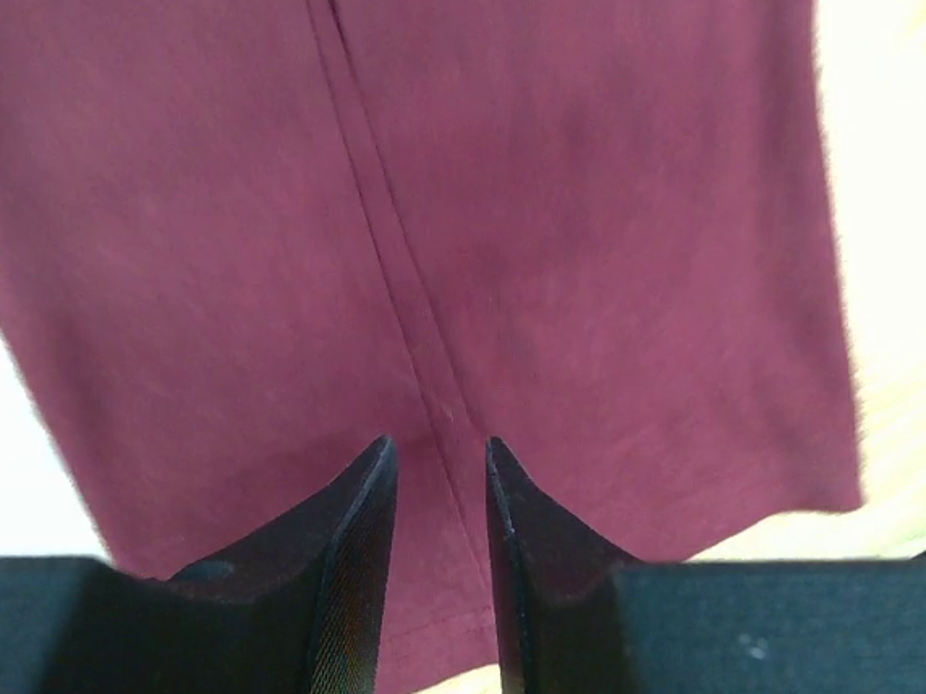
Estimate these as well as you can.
Operator: Does the ray from the fingers go within 30mm of the maroon cloth at (282, 220)? Yes or no?
Robot: No
Operator: Along the line the hand is pointing, how far ahead of the fingertips does the maroon cloth at (282, 220) lie in millimetres? A rough figure will do. Just the number.
Robot: 48
